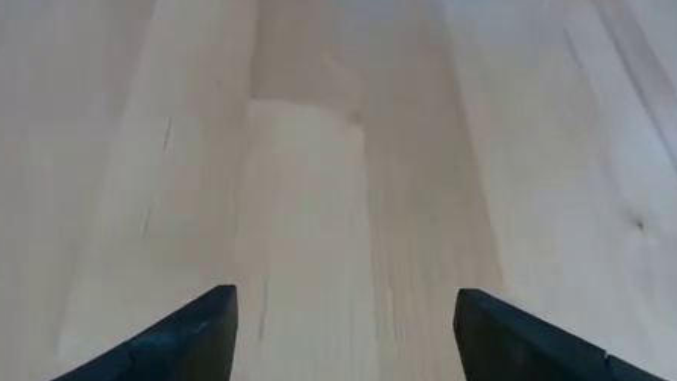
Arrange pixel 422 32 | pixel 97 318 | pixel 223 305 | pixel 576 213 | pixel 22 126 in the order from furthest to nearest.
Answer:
1. pixel 422 32
2. pixel 576 213
3. pixel 22 126
4. pixel 97 318
5. pixel 223 305

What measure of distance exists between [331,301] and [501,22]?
0.18 meters

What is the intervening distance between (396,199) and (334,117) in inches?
1.70

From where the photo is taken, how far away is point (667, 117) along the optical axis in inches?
9.31

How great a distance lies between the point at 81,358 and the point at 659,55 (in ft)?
0.96

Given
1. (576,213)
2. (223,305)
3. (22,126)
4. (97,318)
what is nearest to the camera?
(223,305)

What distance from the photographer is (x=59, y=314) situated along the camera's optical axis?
5.17 inches

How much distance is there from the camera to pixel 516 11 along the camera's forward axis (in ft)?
0.87

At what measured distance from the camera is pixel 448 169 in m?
0.19

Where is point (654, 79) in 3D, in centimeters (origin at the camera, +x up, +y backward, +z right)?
(5.3, -25.2, 15.2)

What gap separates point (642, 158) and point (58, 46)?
0.24 metres

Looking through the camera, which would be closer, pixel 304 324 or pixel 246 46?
pixel 304 324

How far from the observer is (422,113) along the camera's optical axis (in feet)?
0.68

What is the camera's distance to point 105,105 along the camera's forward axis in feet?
0.59

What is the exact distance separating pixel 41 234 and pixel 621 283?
0.636 feet

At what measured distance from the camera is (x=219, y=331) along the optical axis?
8.1 cm

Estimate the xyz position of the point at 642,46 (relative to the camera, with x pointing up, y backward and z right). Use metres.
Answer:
(0.073, -0.268, 0.155)

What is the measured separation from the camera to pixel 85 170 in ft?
0.53

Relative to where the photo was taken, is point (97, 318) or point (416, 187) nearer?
point (97, 318)

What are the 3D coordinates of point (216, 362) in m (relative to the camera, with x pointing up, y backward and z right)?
(-0.029, -0.079, -0.020)

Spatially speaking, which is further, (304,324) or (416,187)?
(416,187)

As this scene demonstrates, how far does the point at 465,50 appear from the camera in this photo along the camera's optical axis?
238 mm

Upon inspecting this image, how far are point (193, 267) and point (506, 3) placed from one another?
214mm
